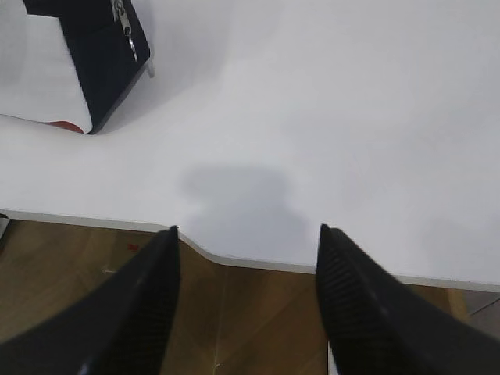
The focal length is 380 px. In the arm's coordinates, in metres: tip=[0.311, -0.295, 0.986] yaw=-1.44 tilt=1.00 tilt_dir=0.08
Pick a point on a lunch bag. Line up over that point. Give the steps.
Lunch bag: pixel (86, 55)
Going straight down, the gripper lands at: (224, 350)
Error right in the image ≈ -0.129 m
Error up in the image ≈ 0.231 m
Image right, in the arm's axes = (cos(yaw), sin(yaw)) = (cos(-1.44), sin(-1.44)) = (0.130, -0.991)
Image up, in the arm's axes = (-sin(yaw), cos(yaw)) = (0.991, 0.130)
Move = error right * image right + error up * image up = -0.129 * (0.130, -0.991) + 0.231 * (0.991, 0.130) = (0.212, 0.158) m
New position = tip + move = (0.311, -0.295) + (0.212, 0.158) = (0.523, -0.137) m
Length of the move = sqrt(0.212^2 + 0.158^2) = 0.264 m
Lined up before moving (within 0.02 m)? 0.264 >= 0.02, so no
